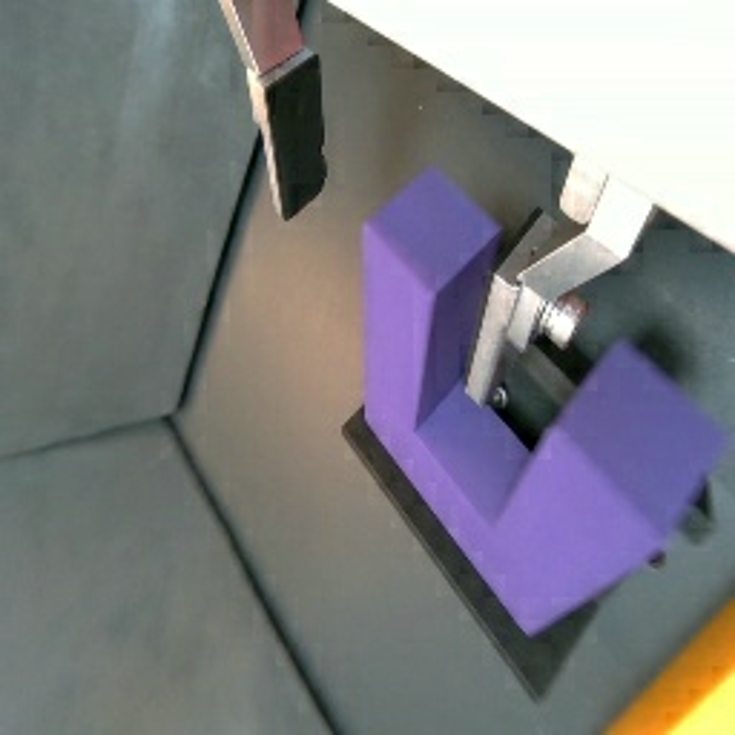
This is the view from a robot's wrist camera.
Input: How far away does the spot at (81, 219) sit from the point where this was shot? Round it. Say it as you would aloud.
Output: Twelve inches
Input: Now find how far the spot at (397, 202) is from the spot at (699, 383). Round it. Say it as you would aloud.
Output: Five inches
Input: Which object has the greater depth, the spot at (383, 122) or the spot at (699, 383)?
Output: The spot at (383, 122)
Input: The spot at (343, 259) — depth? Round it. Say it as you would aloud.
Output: Ten inches
